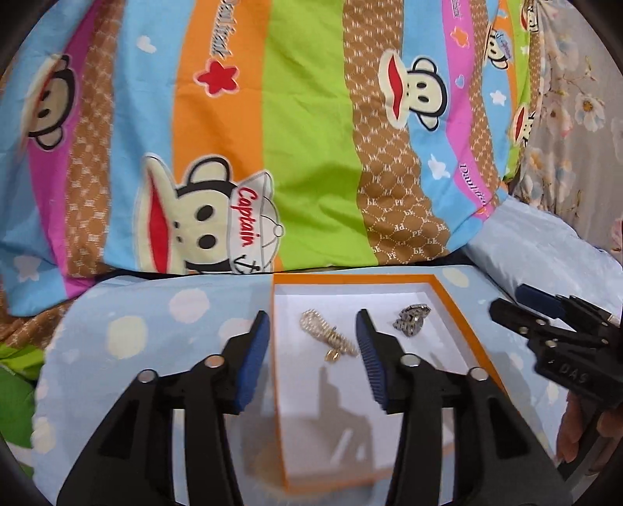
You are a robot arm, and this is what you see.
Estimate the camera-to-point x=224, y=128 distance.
about 28.2cm
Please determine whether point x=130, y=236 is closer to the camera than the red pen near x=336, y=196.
I can't tell, because I don't see any red pen.
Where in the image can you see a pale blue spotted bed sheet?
x=136, y=323
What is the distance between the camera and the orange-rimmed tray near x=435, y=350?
about 22.1cm
